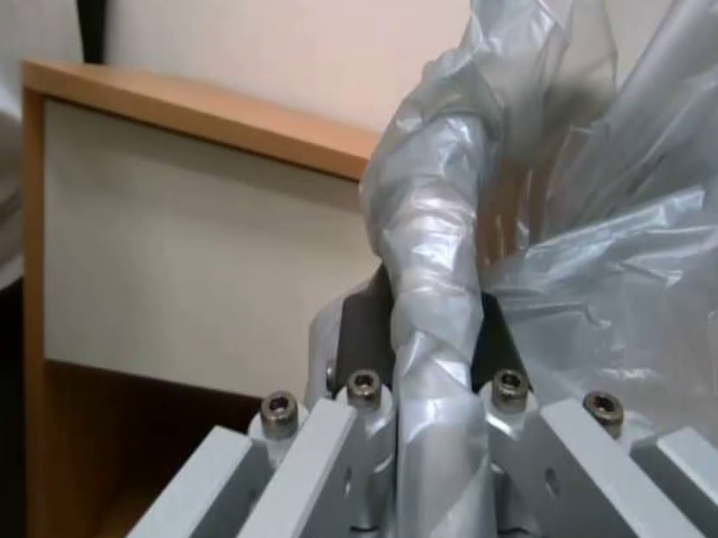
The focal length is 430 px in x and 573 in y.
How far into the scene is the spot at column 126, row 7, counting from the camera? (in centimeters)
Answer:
57.3 centimeters
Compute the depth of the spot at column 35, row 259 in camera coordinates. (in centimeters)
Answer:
31.0 centimeters
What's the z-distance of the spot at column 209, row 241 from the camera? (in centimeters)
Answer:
31.5 centimeters
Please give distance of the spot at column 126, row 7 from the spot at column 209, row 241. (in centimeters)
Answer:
40.3 centimeters
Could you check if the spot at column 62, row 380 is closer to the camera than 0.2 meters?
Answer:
no
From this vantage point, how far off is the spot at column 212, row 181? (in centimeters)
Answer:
30.5 centimeters
